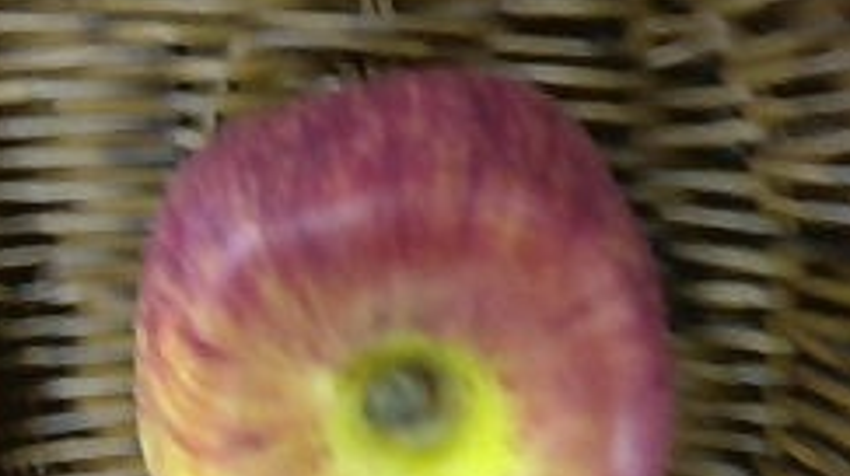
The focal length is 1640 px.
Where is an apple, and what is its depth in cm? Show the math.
Location: (400, 334)
Edges: (140, 419), (659, 289)
Apparent size = sqrt((659 - 140)**2 + (419 - 289)**2) = 535 px
Physical size ~ 7.1 cm
Distance from the camera = focal length * physical size / apparent size = 1640 * 7.1 / 535 = 21.8 cm
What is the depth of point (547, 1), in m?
0.258
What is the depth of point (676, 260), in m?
0.262
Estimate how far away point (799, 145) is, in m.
0.251
